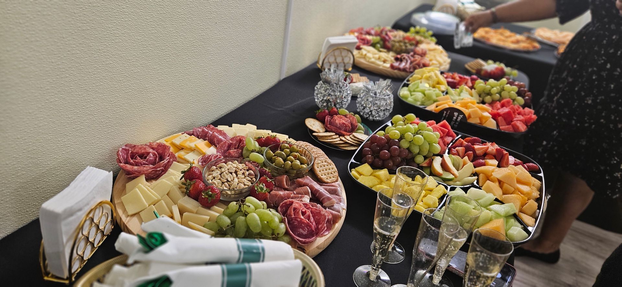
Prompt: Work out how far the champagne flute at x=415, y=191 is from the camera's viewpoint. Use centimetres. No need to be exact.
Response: 87 cm.

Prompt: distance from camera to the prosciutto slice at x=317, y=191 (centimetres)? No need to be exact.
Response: 96 cm.

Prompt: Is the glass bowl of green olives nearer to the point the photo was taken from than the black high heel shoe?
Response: Yes.

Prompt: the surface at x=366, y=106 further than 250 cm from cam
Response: No.

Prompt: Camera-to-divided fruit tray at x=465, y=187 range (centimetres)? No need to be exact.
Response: 106 cm.

